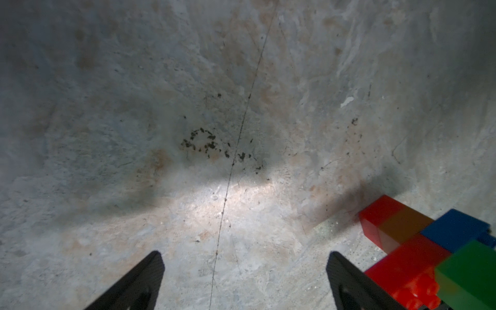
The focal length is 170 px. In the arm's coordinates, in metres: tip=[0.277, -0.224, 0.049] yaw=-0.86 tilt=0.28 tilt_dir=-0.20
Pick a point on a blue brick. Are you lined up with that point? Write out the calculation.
Blue brick: at (441, 233)
Where the gripper would land: (233, 212)
Gap right in the picture ≈ 0.149 m
Gap up in the picture ≈ -0.011 m
Picture right, in the arm's axes = (cos(yaw), sin(yaw)) = (cos(-0.86), sin(-0.86)) = (0.652, -0.758)
Picture up, in the arm's axes = (-sin(yaw), cos(yaw)) = (0.758, 0.652)
Move = gap right × picture right + gap up × picture up = 0.149 × (0.652, -0.758) + (-0.011) × (0.758, 0.652) = (0.089, -0.120) m
New position = tip + move = (0.277, -0.224) + (0.089, -0.120) = (0.366, -0.344) m
Distance to move = √(0.089² + (-0.120)²) = 0.149 m
Lined up (within 0.02 m)? 0.149 ≥ 0.02, so no
